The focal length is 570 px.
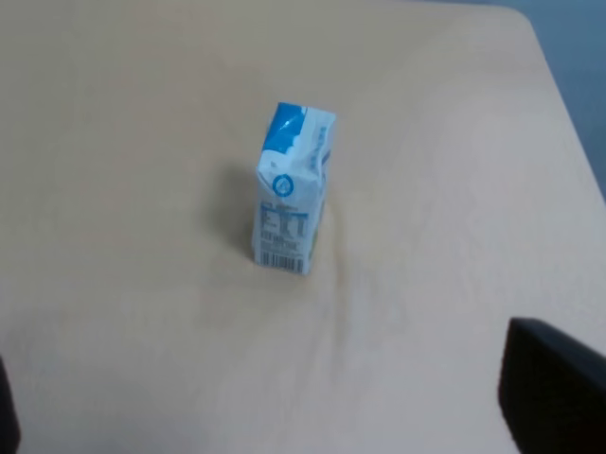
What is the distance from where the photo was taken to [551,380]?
0.314 feet

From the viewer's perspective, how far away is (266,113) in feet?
1.586

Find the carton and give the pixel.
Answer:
(292, 190)
